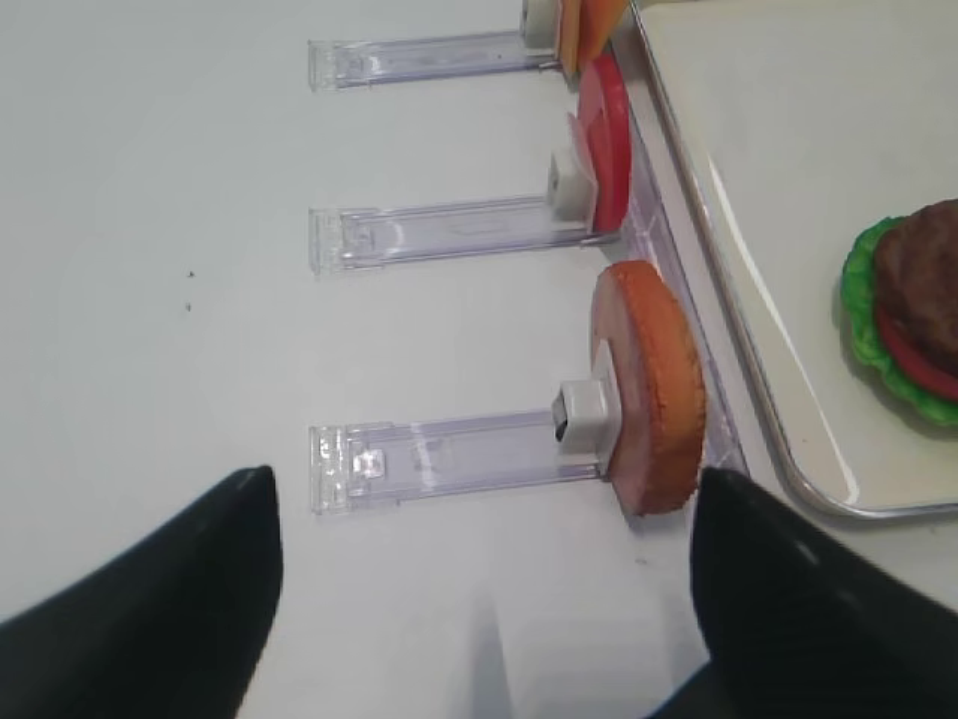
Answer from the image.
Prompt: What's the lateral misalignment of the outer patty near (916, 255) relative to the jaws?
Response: 18.9 cm to the right.

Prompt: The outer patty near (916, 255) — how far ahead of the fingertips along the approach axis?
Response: 20.4 cm.

